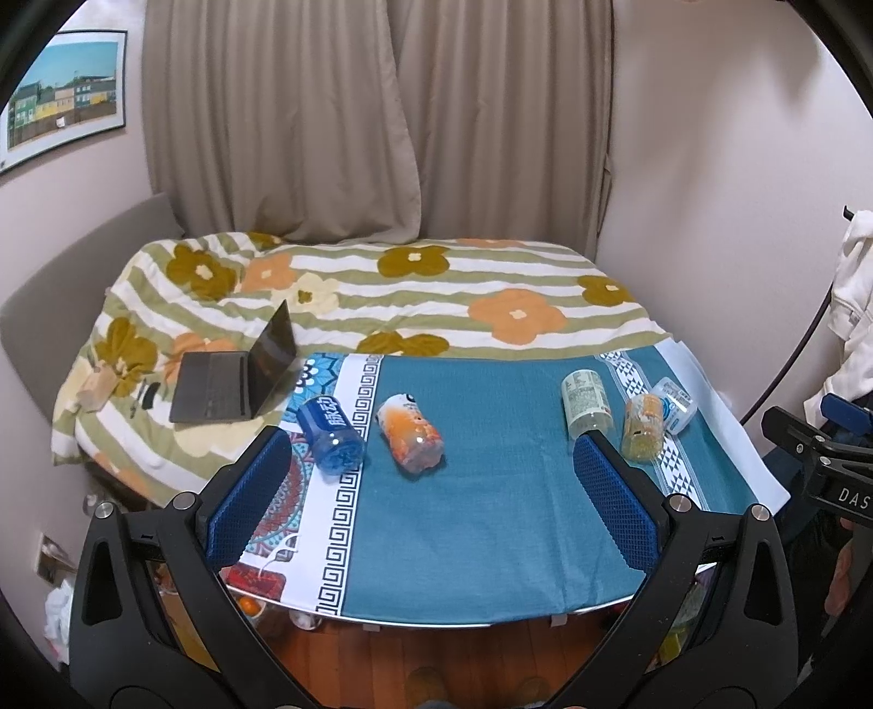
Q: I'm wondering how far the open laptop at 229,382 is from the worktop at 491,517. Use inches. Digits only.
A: 28.2
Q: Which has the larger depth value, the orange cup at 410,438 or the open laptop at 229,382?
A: open laptop
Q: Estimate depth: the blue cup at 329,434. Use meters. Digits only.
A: 0.349
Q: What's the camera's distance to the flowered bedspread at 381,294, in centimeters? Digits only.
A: 106.6
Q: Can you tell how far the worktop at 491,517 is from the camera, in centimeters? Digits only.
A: 33.1
